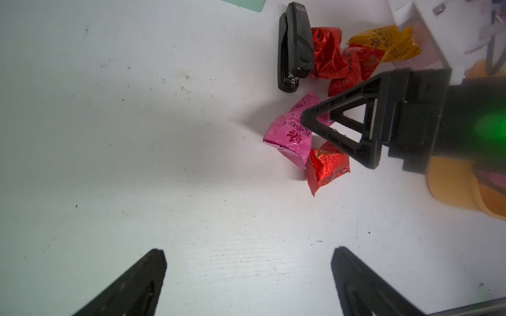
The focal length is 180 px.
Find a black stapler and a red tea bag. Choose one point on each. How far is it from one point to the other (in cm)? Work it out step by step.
Black stapler: pixel (294, 45), depth ~ 21.7 cm
Red tea bag: pixel (326, 167), depth ~ 21.0 cm
Difference in the image plane ~ 14.3 cm
Depth difference = 21.7 - 21.0 = 0.7 cm
Straight-line distance = sqrt(difference in the image plane**2 + depth difference**2) = sqrt(14.3**2 + 0.7**2) = 14.3 cm
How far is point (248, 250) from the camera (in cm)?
21.9
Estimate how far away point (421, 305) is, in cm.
29.3
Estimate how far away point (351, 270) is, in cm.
7.9
